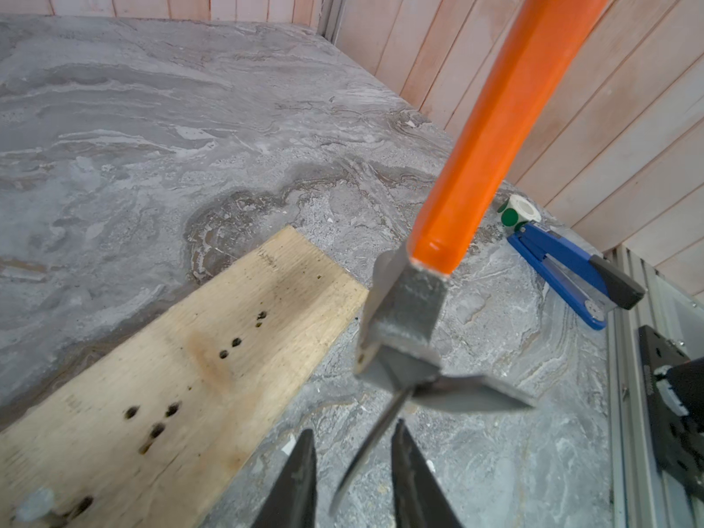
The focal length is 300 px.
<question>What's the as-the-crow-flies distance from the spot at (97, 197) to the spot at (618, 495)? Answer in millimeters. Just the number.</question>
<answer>471</answer>
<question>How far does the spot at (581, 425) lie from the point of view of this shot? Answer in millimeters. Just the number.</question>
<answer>269</answer>
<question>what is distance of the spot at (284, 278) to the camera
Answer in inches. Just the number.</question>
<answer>7.6</answer>
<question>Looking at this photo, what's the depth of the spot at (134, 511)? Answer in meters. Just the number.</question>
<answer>0.110</answer>
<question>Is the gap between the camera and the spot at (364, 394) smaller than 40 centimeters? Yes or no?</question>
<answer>yes</answer>
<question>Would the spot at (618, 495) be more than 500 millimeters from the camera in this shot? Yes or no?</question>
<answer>no</answer>
